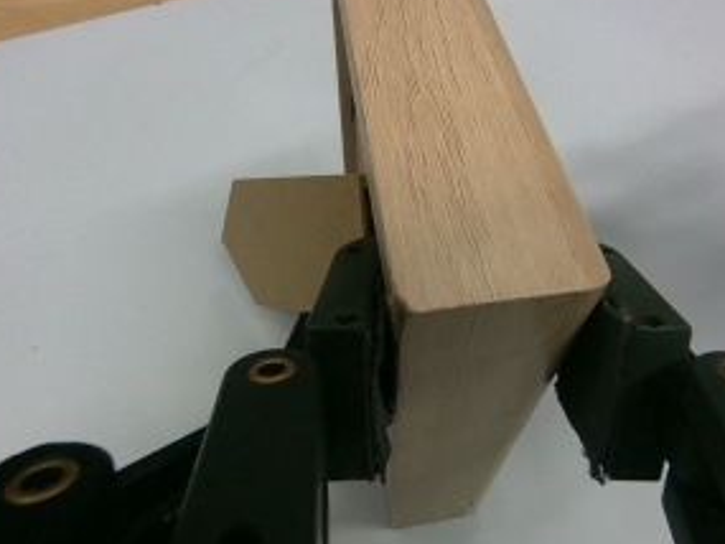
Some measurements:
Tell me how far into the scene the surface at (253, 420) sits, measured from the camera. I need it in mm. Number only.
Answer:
64
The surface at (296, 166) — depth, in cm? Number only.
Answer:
24.6
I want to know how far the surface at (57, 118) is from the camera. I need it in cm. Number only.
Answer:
26.3
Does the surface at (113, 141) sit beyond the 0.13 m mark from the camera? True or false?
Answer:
True
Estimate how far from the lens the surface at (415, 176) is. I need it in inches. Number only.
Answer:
2.7
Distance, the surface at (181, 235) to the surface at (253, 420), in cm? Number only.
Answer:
17.3
